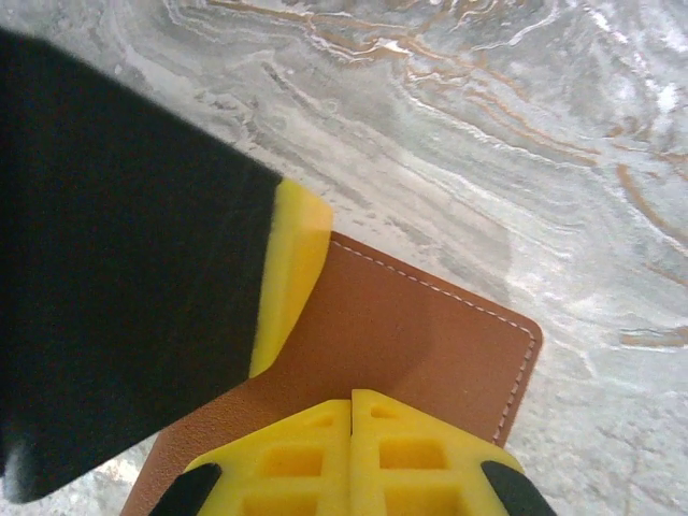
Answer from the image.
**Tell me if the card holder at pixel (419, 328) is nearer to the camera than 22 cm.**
Yes.

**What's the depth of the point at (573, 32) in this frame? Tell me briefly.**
I'd say 13 cm.

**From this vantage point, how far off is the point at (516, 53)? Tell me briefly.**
Roughly 13 cm.

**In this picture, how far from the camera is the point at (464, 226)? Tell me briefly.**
It's about 12 cm away.

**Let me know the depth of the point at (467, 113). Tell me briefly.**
Its depth is about 13 cm.

